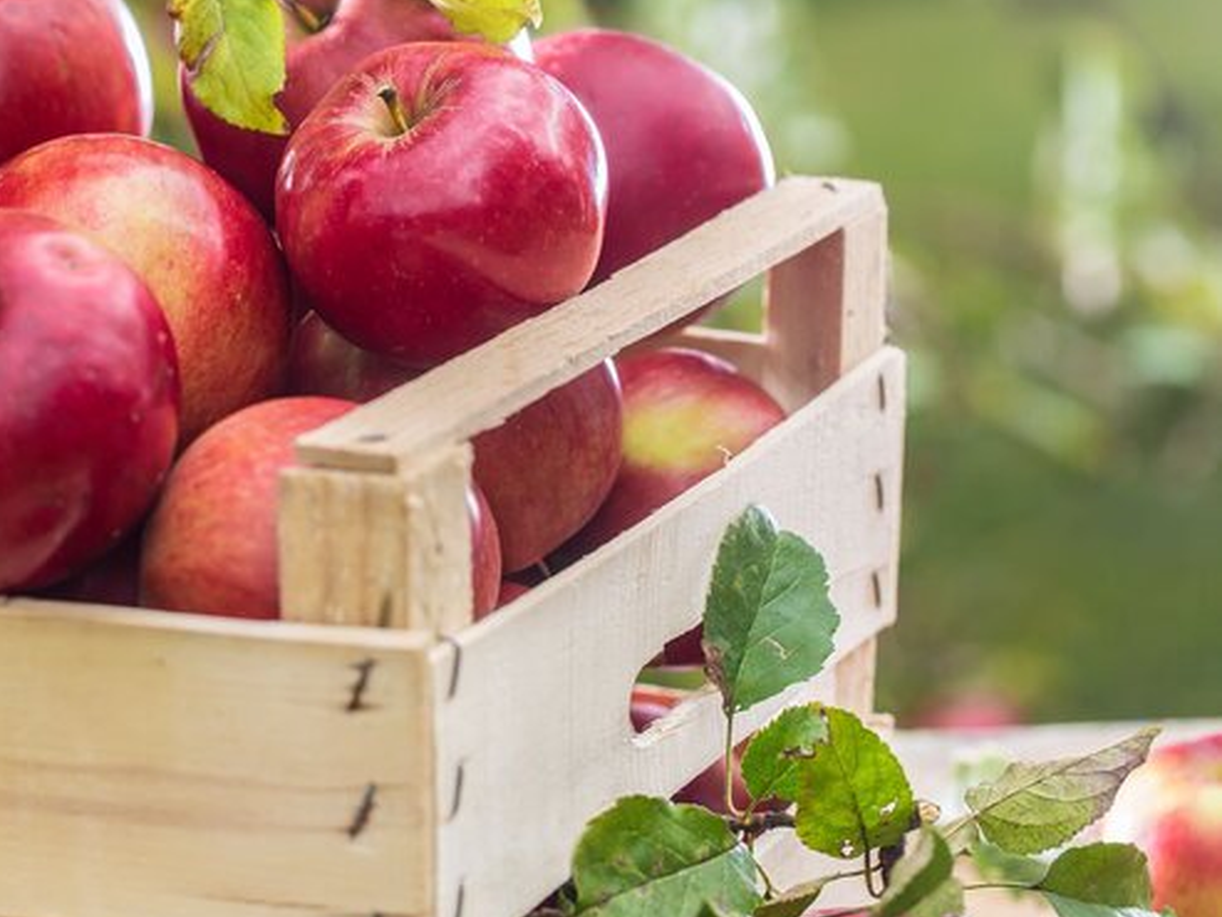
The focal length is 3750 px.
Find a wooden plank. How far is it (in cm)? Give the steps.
Location: (591, 328)
Opposite edges: (303, 462), (868, 184)
Apparent size = √((868 - 303)² + (462 - 184)²) = 630 px
Real size ≈ 13.7 cm
Distance from the camera = focal length × real size / apparent size = 3750 × 13.7 / 630 = 81.5 cm
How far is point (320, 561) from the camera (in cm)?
74.3
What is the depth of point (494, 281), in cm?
81.9
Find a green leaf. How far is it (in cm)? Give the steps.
Location: (1054, 796)
Opposite edges: (980, 829), (1156, 737)
Apparent size = √((1156 - 980)² + (829 - 737)²) = 199 px
Real size ≈ 4.4 cm
Distance from the camera = focal length × real size / apparent size = 3750 × 4.4 / 199 = 82.9 cm
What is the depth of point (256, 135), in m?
0.890
